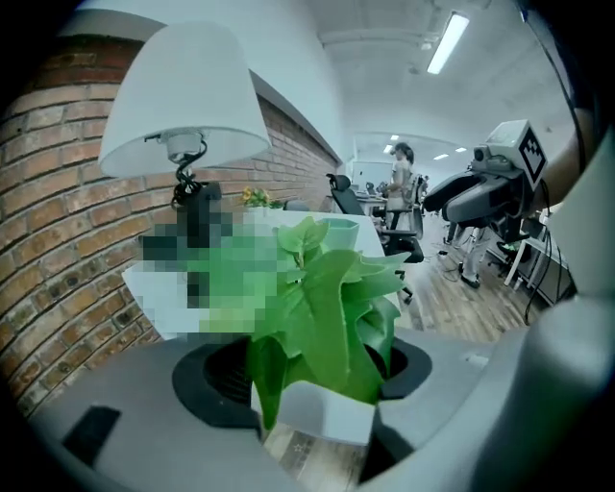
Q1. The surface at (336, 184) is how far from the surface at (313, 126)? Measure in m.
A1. The distance is about 0.555 m.

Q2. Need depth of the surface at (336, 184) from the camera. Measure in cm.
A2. Its depth is about 117.8 cm.

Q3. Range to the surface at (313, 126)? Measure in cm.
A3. Its depth is about 104.3 cm.

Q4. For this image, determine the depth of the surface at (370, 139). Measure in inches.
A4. Maybe 107.0 in.

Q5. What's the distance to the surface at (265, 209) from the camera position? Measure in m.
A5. Around 0.639 m.

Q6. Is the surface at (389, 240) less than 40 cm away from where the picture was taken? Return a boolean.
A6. false

